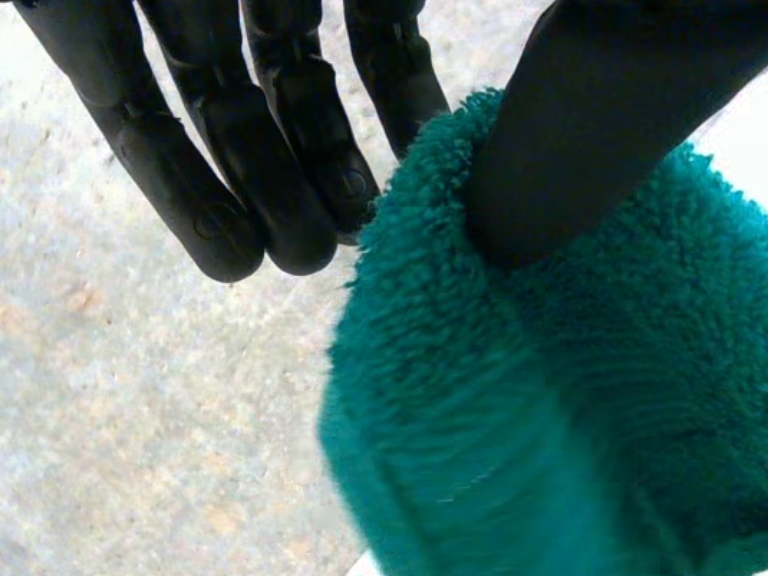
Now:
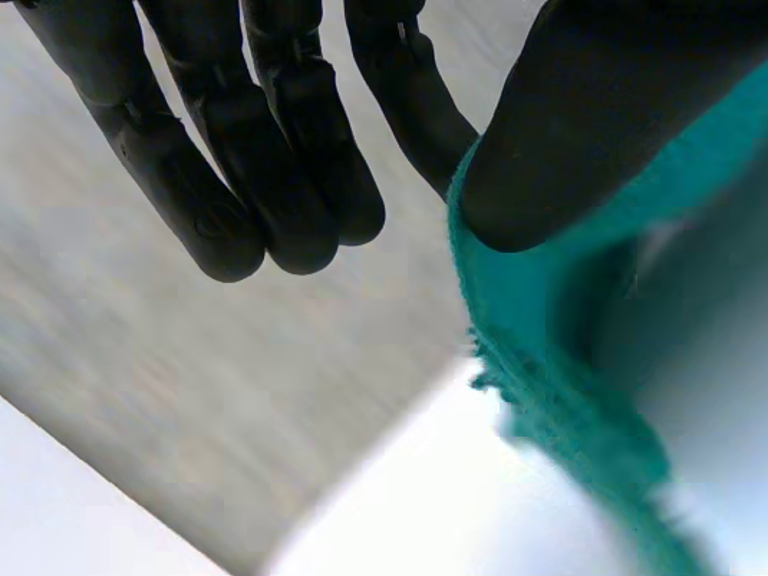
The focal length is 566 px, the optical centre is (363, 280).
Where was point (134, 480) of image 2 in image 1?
out of view
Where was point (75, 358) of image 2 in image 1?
out of view
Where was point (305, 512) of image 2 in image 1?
out of view
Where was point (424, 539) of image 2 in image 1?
out of view
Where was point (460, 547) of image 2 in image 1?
out of view
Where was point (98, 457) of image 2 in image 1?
out of view
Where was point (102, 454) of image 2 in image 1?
out of view
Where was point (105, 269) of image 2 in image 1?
[8, 495]
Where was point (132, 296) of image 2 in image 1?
[35, 520]
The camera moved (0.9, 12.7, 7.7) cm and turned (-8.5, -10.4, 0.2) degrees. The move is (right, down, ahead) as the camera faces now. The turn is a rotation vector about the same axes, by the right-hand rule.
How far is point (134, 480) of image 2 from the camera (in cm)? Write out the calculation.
In image 1: out of view, so can't triangulate
Depth by eye ≈ 54.5 cm
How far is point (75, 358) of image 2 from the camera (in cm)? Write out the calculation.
In image 1: out of view, so can't triangulate
Depth by eye ≈ 52.1 cm
